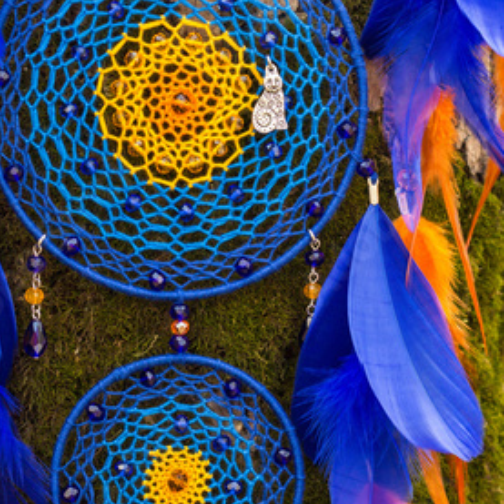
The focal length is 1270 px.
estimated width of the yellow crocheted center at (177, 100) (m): 0.054
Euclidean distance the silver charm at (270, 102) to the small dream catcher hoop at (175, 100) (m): 0.031
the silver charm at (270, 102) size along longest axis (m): 0.023
